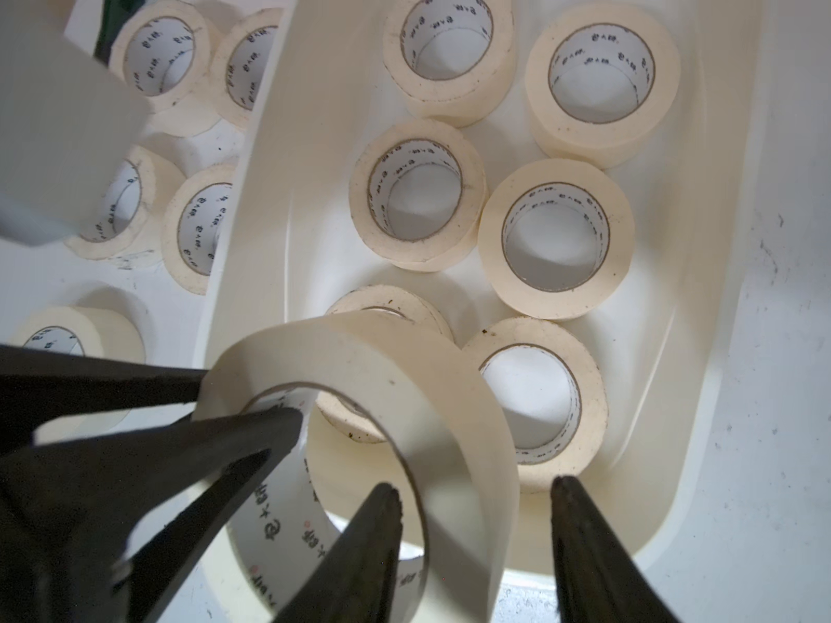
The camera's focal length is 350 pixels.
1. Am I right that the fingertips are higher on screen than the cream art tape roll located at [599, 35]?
No.
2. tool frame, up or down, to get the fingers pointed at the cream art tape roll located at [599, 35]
You'd move up.
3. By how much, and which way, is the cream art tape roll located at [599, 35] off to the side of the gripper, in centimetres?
Best guess: 10.7 cm to the right.
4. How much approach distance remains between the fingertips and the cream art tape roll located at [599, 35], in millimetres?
292 mm along the approach axis.
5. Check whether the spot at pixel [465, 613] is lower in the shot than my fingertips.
Yes.
